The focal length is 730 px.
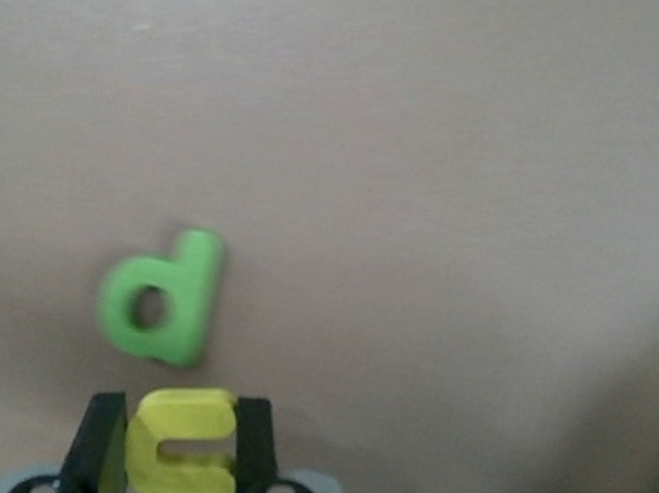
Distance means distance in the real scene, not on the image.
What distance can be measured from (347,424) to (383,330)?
0.081 ft

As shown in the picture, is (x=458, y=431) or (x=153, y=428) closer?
(x=153, y=428)

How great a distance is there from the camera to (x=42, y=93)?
0.548ft

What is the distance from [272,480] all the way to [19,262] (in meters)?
0.09

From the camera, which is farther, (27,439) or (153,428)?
(27,439)

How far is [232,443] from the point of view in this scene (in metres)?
0.17

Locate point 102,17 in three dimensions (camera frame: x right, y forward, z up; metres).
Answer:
(-0.054, 0.166, 0.055)

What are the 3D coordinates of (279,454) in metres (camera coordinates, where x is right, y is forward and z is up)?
(-0.013, 0.183, -0.051)

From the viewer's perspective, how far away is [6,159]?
0.17 metres

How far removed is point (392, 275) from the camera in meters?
0.18

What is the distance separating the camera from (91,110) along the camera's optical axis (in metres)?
0.17

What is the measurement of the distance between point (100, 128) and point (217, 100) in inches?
1.15

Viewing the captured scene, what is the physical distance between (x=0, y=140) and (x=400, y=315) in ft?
0.35

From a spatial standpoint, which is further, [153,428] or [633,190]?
[633,190]

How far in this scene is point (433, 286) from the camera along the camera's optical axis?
7.13 inches

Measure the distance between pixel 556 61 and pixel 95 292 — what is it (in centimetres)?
12.4

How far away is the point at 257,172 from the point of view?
174 millimetres

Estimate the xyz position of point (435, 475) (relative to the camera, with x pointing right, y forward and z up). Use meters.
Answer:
(0.025, 0.187, -0.055)

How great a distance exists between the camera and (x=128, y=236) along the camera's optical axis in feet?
0.57

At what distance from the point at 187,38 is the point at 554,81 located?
0.09 meters

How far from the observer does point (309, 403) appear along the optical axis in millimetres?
182
